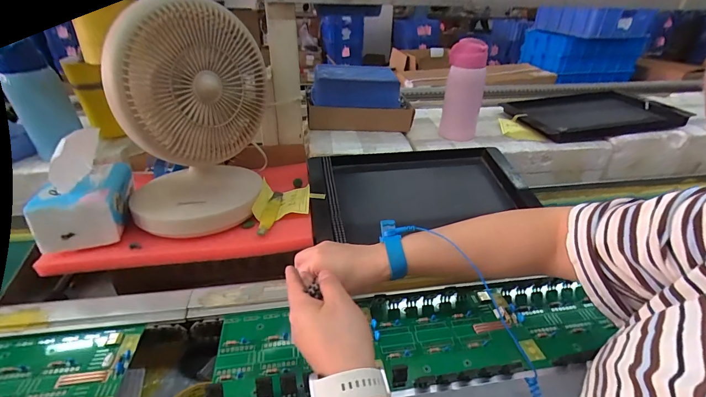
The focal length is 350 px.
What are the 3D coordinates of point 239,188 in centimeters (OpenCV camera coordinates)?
(-17.6, -1.5, 53.5)

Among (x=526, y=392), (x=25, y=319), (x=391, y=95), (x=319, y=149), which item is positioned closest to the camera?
(x=526, y=392)

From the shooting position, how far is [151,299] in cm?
42.9

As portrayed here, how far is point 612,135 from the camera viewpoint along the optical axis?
2.509ft

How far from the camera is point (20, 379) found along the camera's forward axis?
1.150 ft

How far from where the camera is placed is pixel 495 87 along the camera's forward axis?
4.495 feet

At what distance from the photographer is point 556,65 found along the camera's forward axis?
2.08 meters

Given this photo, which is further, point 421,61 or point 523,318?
point 421,61

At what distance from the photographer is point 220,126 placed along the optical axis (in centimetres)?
47.3

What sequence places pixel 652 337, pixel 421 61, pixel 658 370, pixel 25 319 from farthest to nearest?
pixel 421 61, pixel 25 319, pixel 652 337, pixel 658 370

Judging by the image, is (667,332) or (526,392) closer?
(667,332)

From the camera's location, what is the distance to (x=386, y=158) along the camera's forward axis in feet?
2.18

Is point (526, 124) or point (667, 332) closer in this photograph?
point (667, 332)

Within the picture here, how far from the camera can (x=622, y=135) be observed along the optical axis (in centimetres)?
77.0

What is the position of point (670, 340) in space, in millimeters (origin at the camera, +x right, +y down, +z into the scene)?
(198, 89, 215)

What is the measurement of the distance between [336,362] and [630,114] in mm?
974

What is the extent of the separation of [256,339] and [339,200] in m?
0.24

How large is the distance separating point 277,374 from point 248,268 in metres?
0.23

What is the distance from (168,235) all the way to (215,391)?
0.23 metres

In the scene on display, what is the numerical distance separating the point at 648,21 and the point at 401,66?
57.35 inches

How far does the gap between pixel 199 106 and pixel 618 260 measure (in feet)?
1.60

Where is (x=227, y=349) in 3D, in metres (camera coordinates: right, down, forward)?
(-0.139, 0.168, 0.385)

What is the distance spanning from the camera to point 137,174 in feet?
2.12
